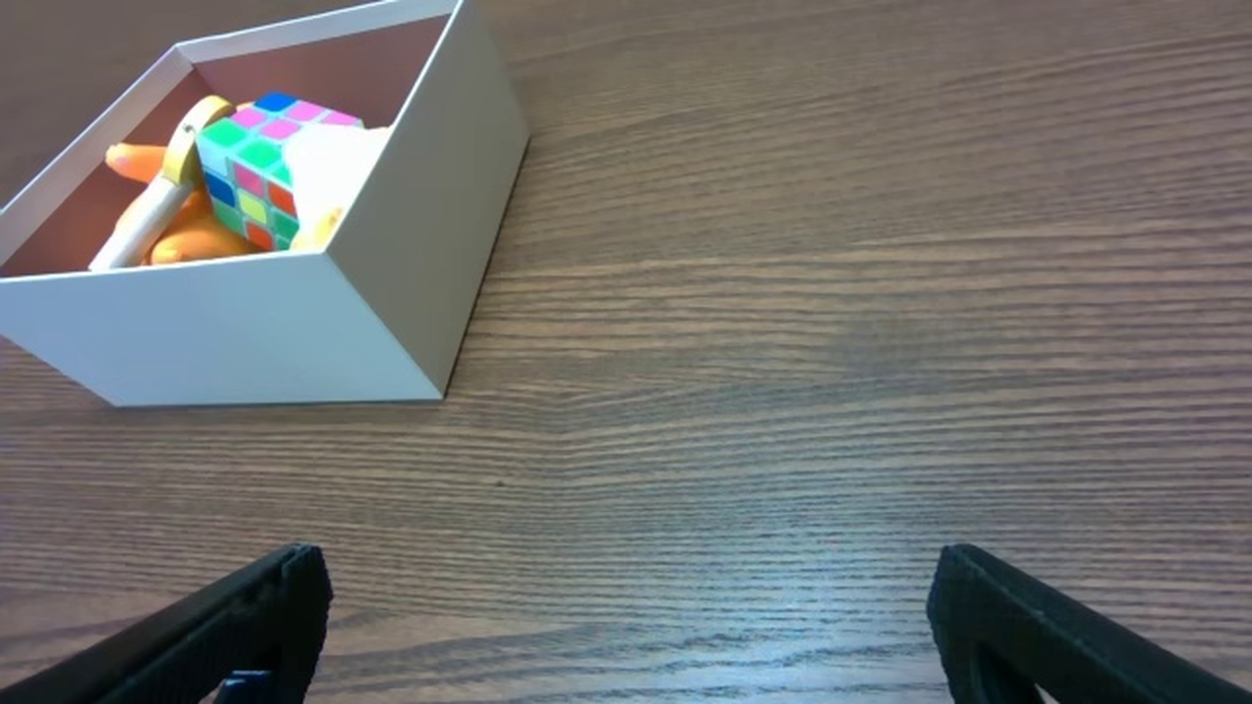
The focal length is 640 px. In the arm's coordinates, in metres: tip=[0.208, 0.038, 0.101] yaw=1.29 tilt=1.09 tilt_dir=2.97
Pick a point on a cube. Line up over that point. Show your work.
Cube: at (259, 165)
Where the gripper would land: (701, 701)
Gap right in the image ≈ -0.173 m
Gap up in the image ≈ 0.203 m
Image right, in the arm's axes = (cos(yaw), sin(yaw)) = (cos(1.29), sin(1.29)) = (0.277, 0.961)
Image up, in the arm's axes = (-sin(yaw), cos(yaw)) = (-0.961, 0.277)
Move = gap right × image right + gap up × image up = -0.173 × (0.277, 0.961) + 0.203 × (-0.961, 0.277) = (-0.243, -0.110) m
New position = tip + move = (0.208, 0.038) + (-0.243, -0.110) = (-0.035, -0.072) m
Length of the move = √((-0.243)² + (-0.110)²) = 0.267 m
Already lined up (within 0.02 m)? 0.267 ≥ 0.02, so no
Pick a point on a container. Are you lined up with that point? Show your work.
Container: at (257, 335)
Where the gripper would land: (701, 701)
Gap right in the image ≈ -0.162 m
Gap up in the image ≈ 0.126 m
Image right, in the arm's axes = (cos(yaw), sin(yaw)) = (cos(1.29), sin(1.29)) = (0.277, 0.961)
Image up, in the arm's axes = (-sin(yaw), cos(yaw)) = (-0.961, 0.277)
Move = gap right × image right + gap up × image up = -0.162 × (0.277, 0.961) + 0.126 × (-0.961, 0.277) = (-0.166, -0.121) m
New position = tip + move = (0.208, 0.038) + (-0.166, -0.121) = (0.042, -0.083) m
Length of the move = √((-0.166)² + (-0.121)²) = 0.205 m
Lined up (within 0.02 m)? 0.205 ≥ 0.02, so no
